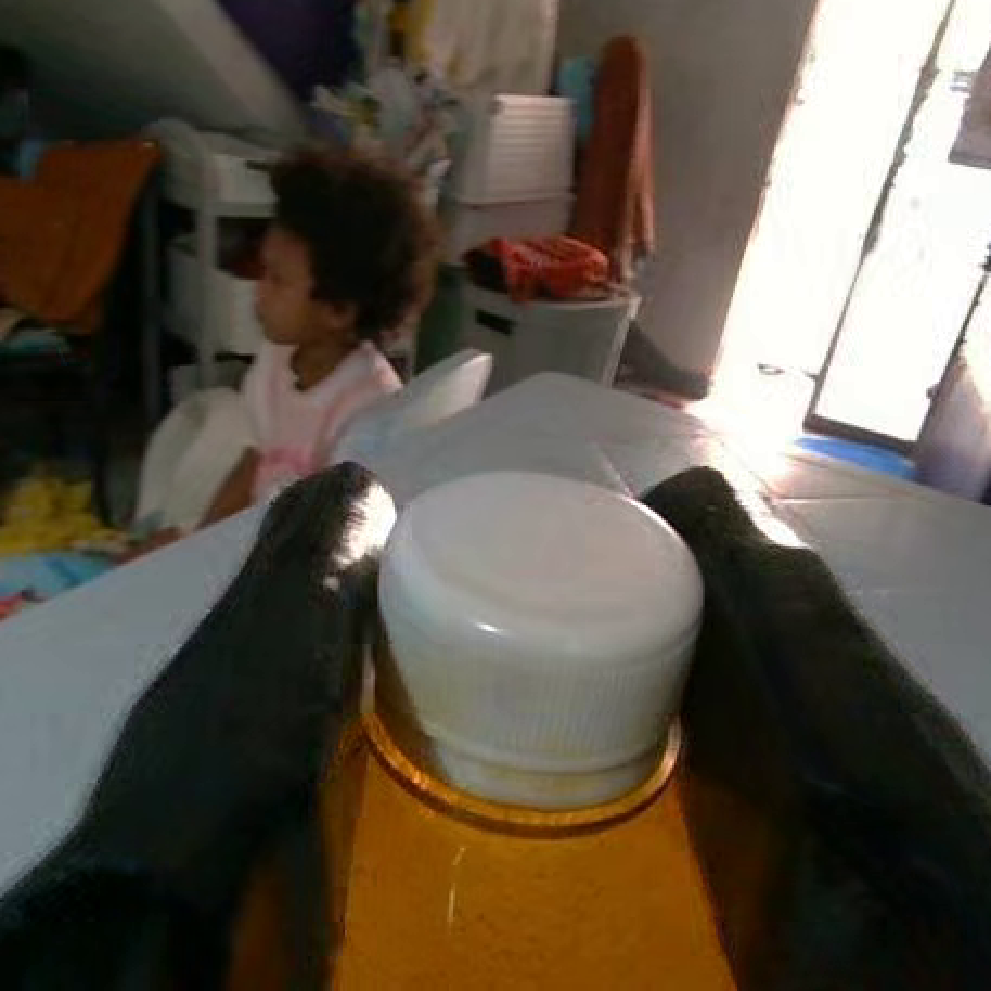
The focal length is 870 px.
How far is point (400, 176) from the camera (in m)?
0.99
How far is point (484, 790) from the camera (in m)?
0.07
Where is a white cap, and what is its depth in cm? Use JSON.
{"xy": [541, 599], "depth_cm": 7.0}
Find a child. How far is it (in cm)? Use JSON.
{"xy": [348, 248], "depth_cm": 95.2}
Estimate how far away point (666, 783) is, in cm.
7.6
